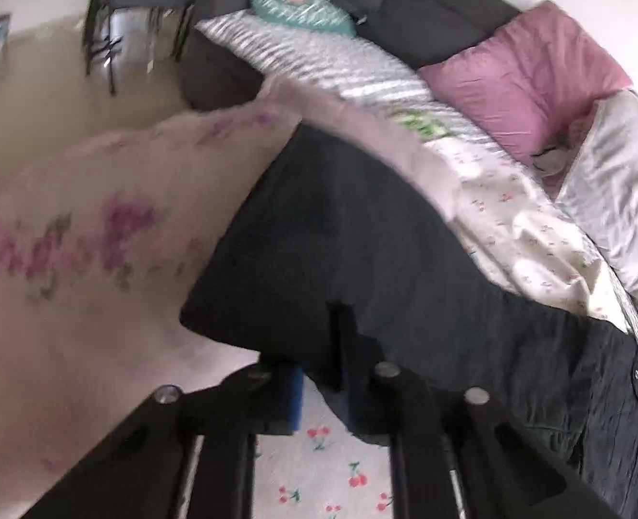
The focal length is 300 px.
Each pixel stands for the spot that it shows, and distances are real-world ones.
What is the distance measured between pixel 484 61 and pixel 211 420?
3.265 ft

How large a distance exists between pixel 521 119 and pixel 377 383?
33.72 inches

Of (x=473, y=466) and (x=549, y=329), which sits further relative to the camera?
(x=549, y=329)

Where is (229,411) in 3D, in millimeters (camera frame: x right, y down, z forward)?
(-22, 37, 64)

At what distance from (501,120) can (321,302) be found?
80.5 centimetres

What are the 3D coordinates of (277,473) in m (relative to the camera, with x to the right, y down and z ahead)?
(-0.024, 0.122, 0.136)

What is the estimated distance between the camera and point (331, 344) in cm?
10.4

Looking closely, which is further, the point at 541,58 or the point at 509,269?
the point at 541,58

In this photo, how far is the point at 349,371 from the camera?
8.2 cm

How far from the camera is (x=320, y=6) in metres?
0.675

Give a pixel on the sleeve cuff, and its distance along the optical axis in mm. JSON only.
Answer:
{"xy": [333, 337], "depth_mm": 106}

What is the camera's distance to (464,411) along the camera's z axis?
6.3 cm

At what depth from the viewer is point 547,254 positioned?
0.281m

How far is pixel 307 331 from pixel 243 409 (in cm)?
4.6

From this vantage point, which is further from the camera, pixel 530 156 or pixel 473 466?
pixel 530 156

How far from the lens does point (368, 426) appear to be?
65 mm

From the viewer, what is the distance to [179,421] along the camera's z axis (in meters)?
0.061

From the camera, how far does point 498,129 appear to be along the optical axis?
0.630 metres
